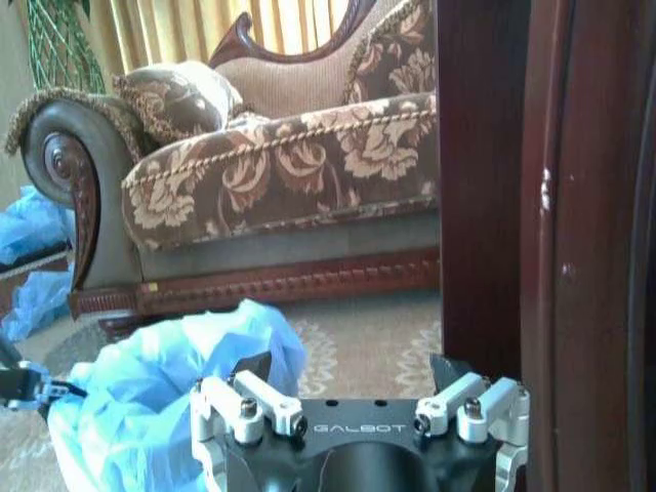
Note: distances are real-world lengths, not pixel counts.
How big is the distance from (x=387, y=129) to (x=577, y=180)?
25.74 inches

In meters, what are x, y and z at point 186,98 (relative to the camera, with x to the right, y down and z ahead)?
(-0.470, -0.371, 1.071)

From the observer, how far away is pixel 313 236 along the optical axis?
98.1 centimetres

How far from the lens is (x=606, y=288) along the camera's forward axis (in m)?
0.221

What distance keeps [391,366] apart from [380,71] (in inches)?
37.12

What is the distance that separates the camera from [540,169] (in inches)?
8.79

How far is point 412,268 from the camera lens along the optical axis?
969 mm

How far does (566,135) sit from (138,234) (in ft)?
3.332

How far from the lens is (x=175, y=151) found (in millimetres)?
934

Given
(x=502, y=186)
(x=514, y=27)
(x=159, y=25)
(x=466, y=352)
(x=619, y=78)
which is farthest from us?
(x=159, y=25)

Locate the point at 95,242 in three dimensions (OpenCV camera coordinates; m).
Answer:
(-0.745, -0.023, 1.045)

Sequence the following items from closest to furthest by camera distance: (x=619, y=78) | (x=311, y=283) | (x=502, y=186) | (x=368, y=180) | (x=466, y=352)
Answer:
(x=619, y=78) < (x=502, y=186) < (x=466, y=352) < (x=368, y=180) < (x=311, y=283)

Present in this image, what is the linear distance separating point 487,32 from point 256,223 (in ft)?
2.048

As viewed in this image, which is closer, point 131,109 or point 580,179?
point 580,179

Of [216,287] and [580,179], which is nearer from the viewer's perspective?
[580,179]

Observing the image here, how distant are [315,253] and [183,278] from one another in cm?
42.9

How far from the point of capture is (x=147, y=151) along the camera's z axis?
1.062 meters

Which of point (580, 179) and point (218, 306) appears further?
point (218, 306)

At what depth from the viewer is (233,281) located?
40.67 inches

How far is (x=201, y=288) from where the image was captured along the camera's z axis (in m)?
1.046

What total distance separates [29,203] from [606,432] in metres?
2.107

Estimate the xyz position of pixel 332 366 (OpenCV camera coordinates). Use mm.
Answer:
(3, 225, 873)

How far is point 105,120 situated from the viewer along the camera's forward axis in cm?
98.8
